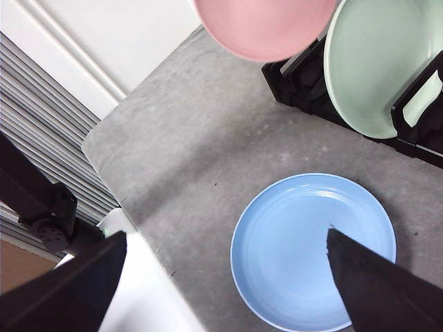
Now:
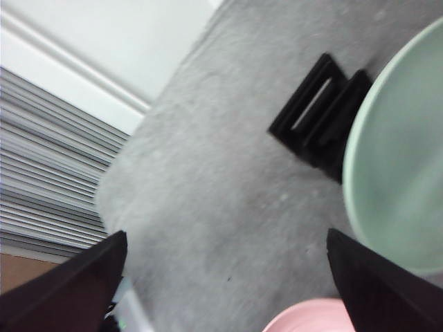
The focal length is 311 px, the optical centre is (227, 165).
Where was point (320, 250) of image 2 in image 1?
[291, 155]
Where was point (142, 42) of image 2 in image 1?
[133, 39]
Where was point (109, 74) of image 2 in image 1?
[96, 60]
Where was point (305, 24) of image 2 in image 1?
hidden
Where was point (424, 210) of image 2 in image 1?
[366, 101]
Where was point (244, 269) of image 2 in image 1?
[229, 175]
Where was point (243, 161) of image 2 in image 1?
[233, 107]
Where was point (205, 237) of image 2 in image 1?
[196, 160]
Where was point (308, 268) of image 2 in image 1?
[281, 167]
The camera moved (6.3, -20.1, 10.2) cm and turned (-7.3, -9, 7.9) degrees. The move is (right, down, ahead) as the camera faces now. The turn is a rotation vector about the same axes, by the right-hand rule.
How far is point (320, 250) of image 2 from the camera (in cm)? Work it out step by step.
Same point in image 1: (291, 155)
Lens distortion: small
Without the rotation = (291, 155) rotated by (7.3, 9, -7.9) degrees = (340, 101)
Shift in y = 101 - 250 = -149 px
Pixels from centre = 101 - 165 = -64 px
Depth = (focal length * move down - pixels from centre * move ahead) / shift = (311 * (-20.1) - (-64) * 10.2) / (-149) = (-6251.1 - (-652.8)) / (-149) = -5598.3 / (-149) = 37.6 cm
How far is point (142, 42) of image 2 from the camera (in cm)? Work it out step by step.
Same point in image 1: (133, 39)
Lens distortion: small
Without the rotation = (133, 39) rotated by (7.3, 9, -7.9) degrees = (161, 8)
Shift in y = 8 - 42 = -34 px
Pixels from centre = 8 - 165 = -157 px
Depth = (focal length * move down - pixels from centre * move ahead) / shift = (311 * (-20.1) - (-157) * 10.2) / (-34) = (-6251.1 - (-1601.4)) / (-34) = -4649.7 / (-34) = 136.8 cm
